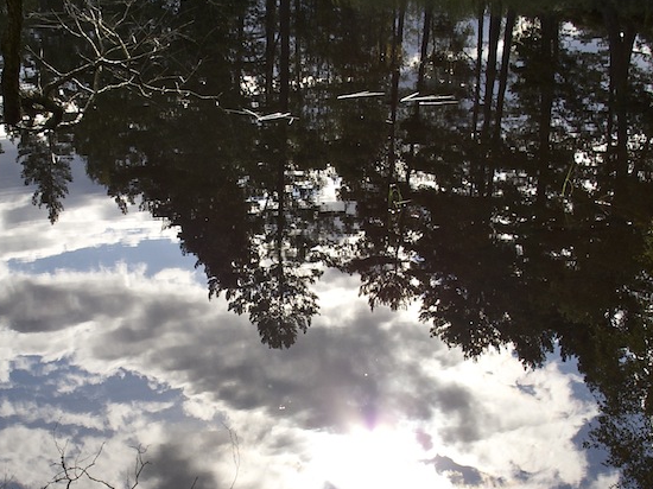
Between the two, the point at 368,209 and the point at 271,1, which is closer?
the point at 368,209

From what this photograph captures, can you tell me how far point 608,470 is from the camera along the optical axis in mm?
6163

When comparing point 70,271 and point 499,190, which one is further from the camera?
point 499,190

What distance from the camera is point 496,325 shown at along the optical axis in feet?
26.9

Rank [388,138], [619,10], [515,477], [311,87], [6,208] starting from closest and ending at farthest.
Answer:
1. [515,477]
2. [6,208]
3. [388,138]
4. [311,87]
5. [619,10]

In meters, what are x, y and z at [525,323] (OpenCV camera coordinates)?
(1.55, 0.64, 8.22)

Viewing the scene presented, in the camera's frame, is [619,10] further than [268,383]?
Yes

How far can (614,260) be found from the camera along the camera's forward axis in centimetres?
949

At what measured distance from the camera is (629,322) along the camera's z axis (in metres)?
8.17

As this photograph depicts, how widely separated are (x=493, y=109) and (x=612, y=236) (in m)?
5.27

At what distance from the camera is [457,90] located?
15987mm

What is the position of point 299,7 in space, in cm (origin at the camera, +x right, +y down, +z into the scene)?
(-64, -518, 2343)

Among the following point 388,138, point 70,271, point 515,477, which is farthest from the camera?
point 388,138

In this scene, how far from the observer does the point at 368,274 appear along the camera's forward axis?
9242 millimetres

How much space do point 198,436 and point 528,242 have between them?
15.4ft

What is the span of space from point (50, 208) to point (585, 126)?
7.29 m

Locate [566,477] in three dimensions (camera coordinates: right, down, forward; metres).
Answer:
(1.41, 1.38, 6.09)

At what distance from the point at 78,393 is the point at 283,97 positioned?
9.13 metres

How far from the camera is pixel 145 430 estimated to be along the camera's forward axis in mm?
6277

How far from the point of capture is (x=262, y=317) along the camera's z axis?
320 inches

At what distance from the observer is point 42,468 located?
5741 millimetres

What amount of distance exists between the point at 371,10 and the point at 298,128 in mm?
9981

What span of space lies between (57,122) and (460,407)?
334cm
